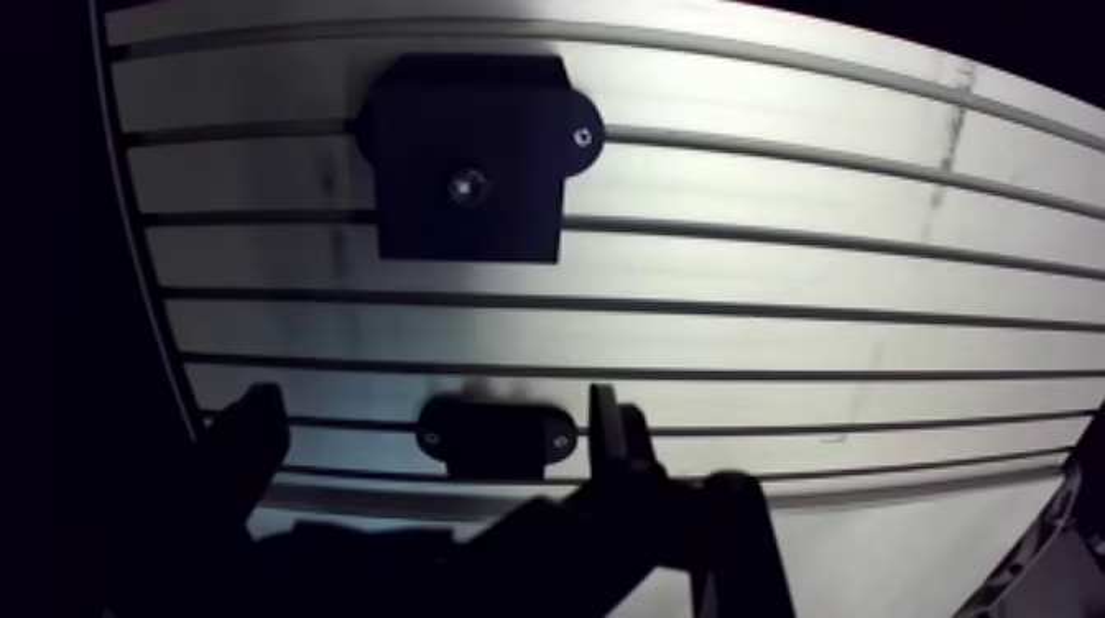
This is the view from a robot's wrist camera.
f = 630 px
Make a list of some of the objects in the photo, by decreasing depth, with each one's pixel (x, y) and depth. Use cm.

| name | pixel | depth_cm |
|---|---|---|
| small black mounting bracket | [476, 439] | 39.3 |
| small black mounting bracket | [471, 156] | 23.2 |

